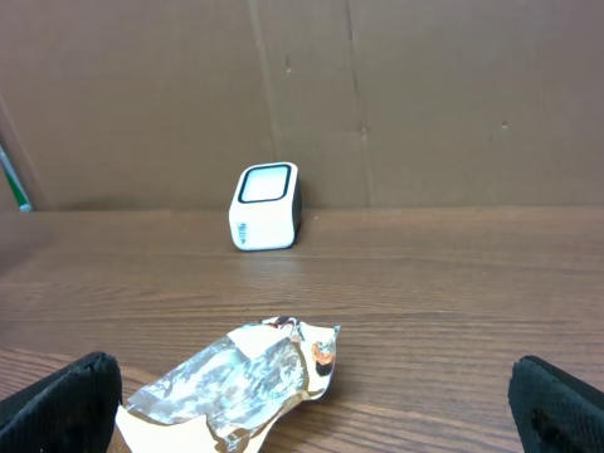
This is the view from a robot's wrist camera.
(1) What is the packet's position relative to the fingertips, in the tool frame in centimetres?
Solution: 7.7 centimeters left; 16.8 centimeters down; 13.7 centimeters forward.
